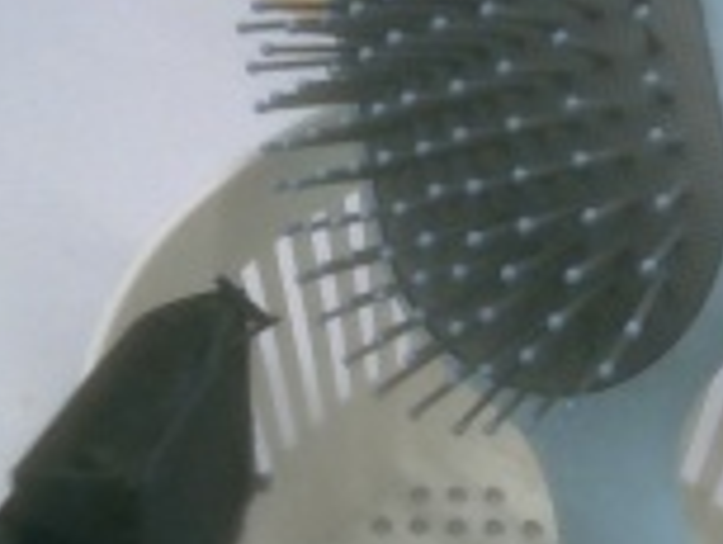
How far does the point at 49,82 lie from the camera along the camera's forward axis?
1.182ft

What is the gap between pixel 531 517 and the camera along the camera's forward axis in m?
0.229

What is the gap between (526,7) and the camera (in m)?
0.083

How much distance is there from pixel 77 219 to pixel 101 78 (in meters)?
0.069

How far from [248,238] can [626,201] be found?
0.308 ft

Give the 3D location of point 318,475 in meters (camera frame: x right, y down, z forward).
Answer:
(-0.008, 0.043, 0.216)

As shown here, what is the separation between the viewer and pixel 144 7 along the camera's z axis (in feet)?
1.280

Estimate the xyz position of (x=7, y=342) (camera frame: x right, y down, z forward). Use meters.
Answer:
(-0.094, 0.019, 0.281)

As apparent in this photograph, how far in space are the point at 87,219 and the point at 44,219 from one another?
0.013 meters

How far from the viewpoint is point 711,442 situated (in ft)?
0.654

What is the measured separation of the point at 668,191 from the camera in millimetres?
83

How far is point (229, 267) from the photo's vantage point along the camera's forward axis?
0.167 metres

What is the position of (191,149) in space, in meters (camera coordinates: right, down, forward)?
(-0.054, -0.039, 0.336)

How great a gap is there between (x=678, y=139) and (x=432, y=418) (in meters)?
0.156

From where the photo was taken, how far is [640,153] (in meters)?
0.083

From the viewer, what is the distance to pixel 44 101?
0.354 m
